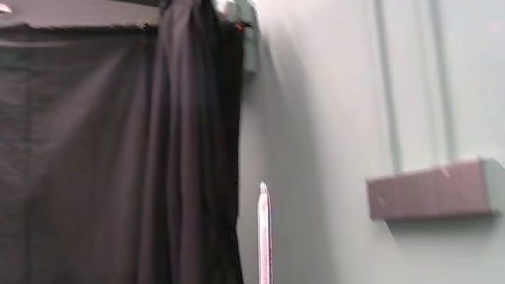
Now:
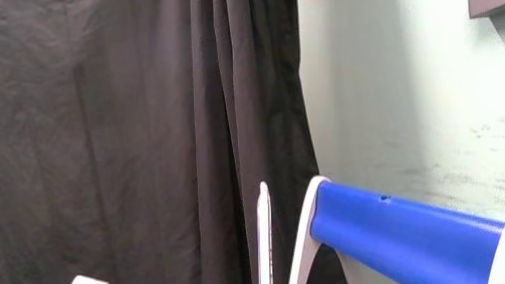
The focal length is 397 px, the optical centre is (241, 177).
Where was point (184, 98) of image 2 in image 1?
[131, 242]
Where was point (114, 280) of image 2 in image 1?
out of view
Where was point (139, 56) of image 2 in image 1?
[92, 198]
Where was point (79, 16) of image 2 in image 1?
[41, 156]
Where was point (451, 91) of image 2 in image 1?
[360, 268]
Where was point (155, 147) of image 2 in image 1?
out of view
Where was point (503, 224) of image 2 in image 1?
out of view
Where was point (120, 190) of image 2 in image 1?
out of view
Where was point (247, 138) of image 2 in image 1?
out of view
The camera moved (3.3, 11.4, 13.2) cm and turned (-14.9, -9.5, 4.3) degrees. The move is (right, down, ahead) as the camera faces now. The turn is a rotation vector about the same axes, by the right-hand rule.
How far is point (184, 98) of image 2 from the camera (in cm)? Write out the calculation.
In image 1: (131, 242)
Lens distortion: small
Corrected for the turn = (131, 242) rotated by (14.9, 9.5, -4.3) degrees = (202, 143)
Disparity in y = 143 - 98 = 45 px
Pixels from centre = 143 - 177 = -34 px
Depth = (focal length × move down - pixels from centre × move ahead) / disparity = (397 × 11.4 - (-34) × 13.2) / 45 = (4525.8 - (-448.8)) / 45 = 4974.6 / 45 = 110.5 cm
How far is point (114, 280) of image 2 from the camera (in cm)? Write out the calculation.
In image 1: out of view, so can't triangulate
Depth ≈ 122.5 cm
